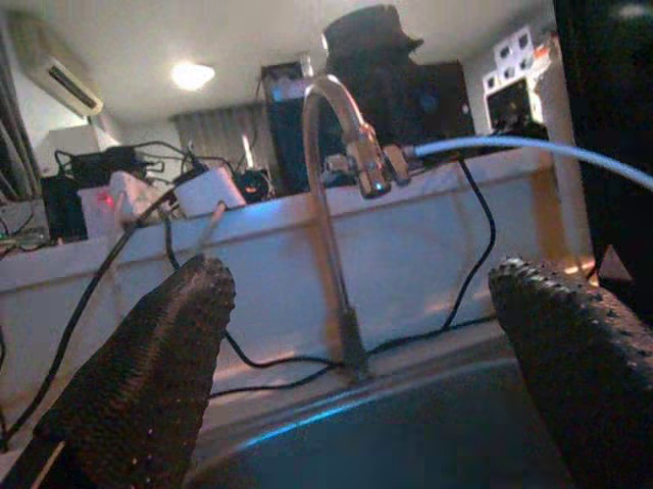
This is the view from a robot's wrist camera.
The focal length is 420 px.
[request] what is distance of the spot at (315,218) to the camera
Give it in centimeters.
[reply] 51.1 centimeters.
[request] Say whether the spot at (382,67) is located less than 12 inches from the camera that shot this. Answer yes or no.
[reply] No.
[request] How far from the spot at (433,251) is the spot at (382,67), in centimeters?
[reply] 29.1 centimeters.
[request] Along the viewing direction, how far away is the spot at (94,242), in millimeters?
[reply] 463 millimeters.
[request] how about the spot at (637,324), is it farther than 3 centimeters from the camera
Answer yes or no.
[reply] Yes.
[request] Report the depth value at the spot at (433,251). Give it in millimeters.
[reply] 575 millimeters.
